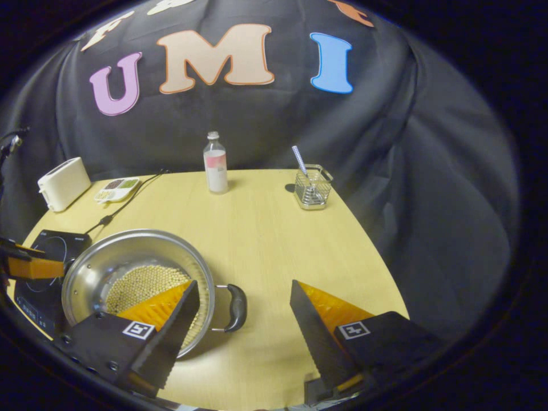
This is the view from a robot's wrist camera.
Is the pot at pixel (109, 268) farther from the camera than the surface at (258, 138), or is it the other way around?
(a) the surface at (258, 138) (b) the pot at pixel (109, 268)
a
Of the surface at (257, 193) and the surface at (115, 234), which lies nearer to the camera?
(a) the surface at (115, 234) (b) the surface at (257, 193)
a
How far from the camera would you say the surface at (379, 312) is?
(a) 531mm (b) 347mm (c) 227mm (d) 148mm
c
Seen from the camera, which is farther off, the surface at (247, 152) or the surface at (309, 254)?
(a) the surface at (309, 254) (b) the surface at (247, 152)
b
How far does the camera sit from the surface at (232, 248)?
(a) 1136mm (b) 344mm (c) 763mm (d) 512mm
b
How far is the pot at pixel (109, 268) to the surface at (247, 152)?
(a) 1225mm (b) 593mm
b
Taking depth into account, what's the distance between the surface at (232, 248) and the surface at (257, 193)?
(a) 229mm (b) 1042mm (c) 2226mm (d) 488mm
a
